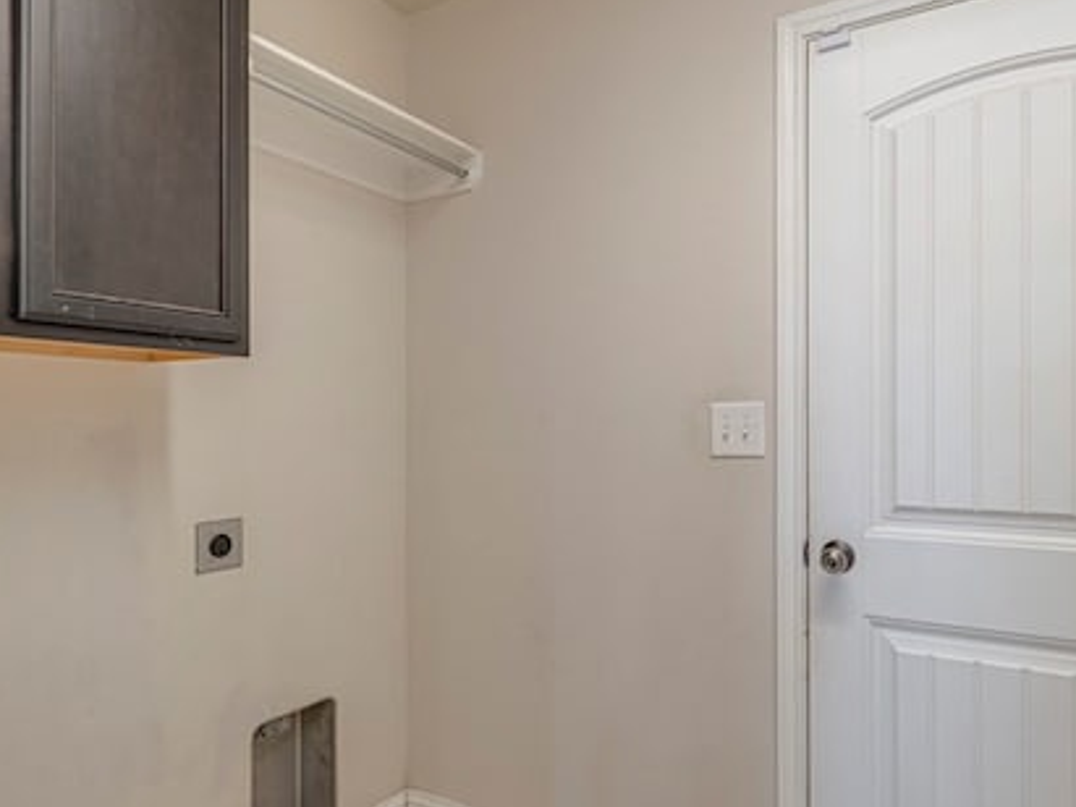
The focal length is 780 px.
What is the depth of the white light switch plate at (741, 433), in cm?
179.7
